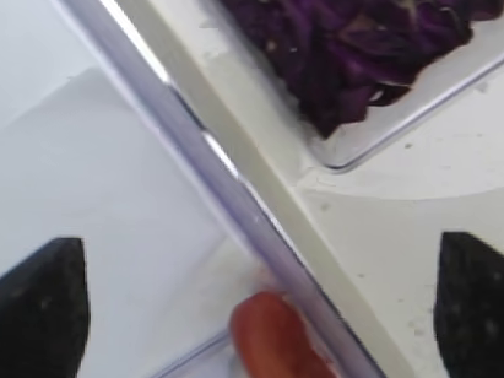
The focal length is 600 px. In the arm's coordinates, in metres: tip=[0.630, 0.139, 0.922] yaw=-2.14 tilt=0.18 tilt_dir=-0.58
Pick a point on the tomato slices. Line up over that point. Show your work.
Tomato slices: at (288, 376)
Going straight down, the gripper lands at: (258, 146)
Gap right in the image ≈ 0.010 m
Gap up in the image ≈ -0.075 m
Image right, in the arm's axes = (cos(yaw), sin(yaw)) = (cos(-2.14), sin(-2.14)) = (-0.539, -0.842)
Image up, in the arm's axes = (-sin(yaw), cos(yaw)) = (0.842, -0.539)
Move = gap right × image right + gap up × image up = 0.010 × (-0.539, -0.842) + (-0.075) × (0.842, -0.539) = (-0.069, 0.032) m
New position = tip + move = (0.630, 0.139) + (-0.069, 0.032) = (0.561, 0.171) m
Length of the move = √((-0.069)² + 0.032²) = 0.076 m
Already lined up (within 0.02 m)? 0.076 ≥ 0.02, so no
